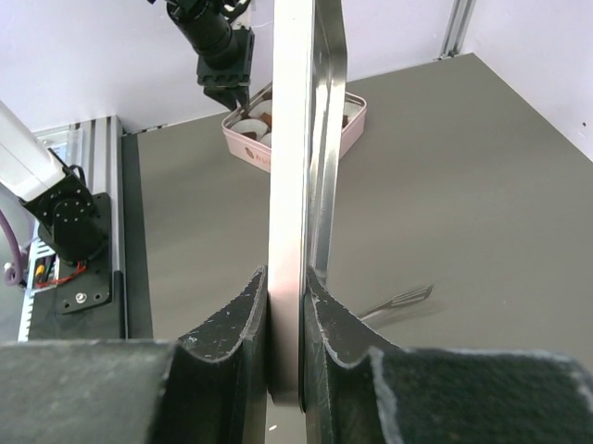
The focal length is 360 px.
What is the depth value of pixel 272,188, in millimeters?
110 millimeters
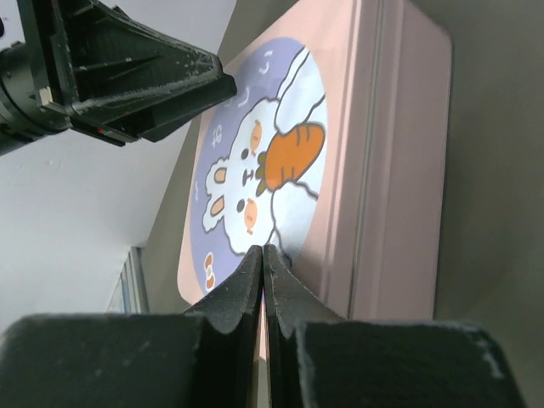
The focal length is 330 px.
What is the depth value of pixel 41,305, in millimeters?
651 millimeters
